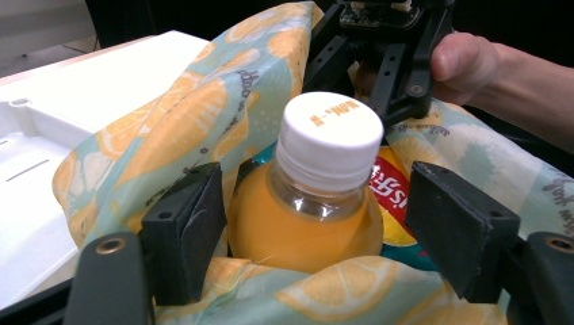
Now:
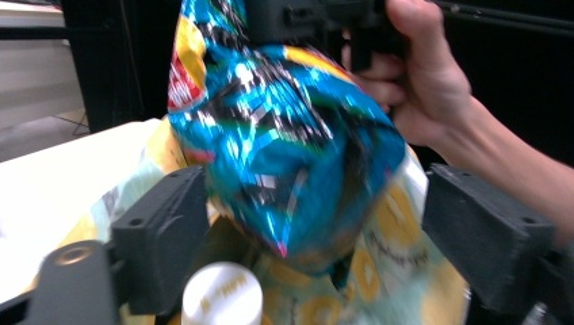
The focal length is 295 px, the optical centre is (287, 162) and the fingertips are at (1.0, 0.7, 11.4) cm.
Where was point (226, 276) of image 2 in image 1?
[333, 99]
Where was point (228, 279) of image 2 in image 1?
[336, 104]
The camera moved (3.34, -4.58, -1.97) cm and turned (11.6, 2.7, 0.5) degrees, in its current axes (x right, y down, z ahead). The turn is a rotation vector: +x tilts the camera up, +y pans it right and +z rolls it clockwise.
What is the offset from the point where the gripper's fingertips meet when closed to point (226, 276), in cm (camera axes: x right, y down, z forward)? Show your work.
Same point in image 1: (333, 99)
Lens distortion: small
With the camera's turn undone = (333, 99) rotated by (-11.6, -2.7, -0.5) degrees = (318, 160)
Shift in y = 160 − 276 = -116 px
Pixels from centre = 160 − 162 = -2 px
Depth = (focal length × move down − pixels from centre × move ahead) ÷ shift = (295 × (-4.58) − (-2) × (-1.97)) ÷ (-116) = (-1351.1 − 3.94) ÷ (-116) = -1355.04 ÷ (-116) = 11.7 cm
Right of the camera = (x − centre x) × depth ÷ focal length = (226 − 287) × 11.7 ÷ 295 = -2.4 cm
Down from the camera = (y − centre y) × depth ÷ focal length = (276 − 162) × 11.7 ÷ 295 = 4.5 cm
Offset = (right, down, depth) − fingertips = (-2.4, 4.5, 11.7) − (1.0, 0.7, 11.4) = (-3.4, 3.8, 0.3) cm
If I closed now, would that point be between the fingertips? no
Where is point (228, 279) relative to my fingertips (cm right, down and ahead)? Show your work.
Same point in image 1: (336, 104)
Lens distortion: small
With the camera's turn undone = (336, 104) rotated by (-11.6, -2.7, -0.5) degrees = (321, 164)
Shift in y = 164 − 279 = -115 px
Pixels from centre = 164 − 162 = 2 px
Depth = (focal length × move down − pixels from centre × move ahead) ÷ shift = (295 × (-4.58) − 2 × (-1.97)) ÷ (-115) = (-1351.1 − (-3.94)) ÷ (-115) = -1347.16 ÷ (-115) = 11.7 cm
Right of the camera = (x − centre x) × depth ÷ focal length = (228 − 287) × 11.7 ÷ 295 = -2.3 cm
Down from the camera = (y − centre y) × depth ÷ focal length = (279 − 162) × 11.7 ÷ 295 = 4.6 cm
Offset = (right, down, depth) − fingertips = (-2.3, 4.6, 11.7) − (1.0, 0.7, 11.4) = (-3.3, 3.9, 0.3) cm
If I closed now, would that point be between the fingertips? no
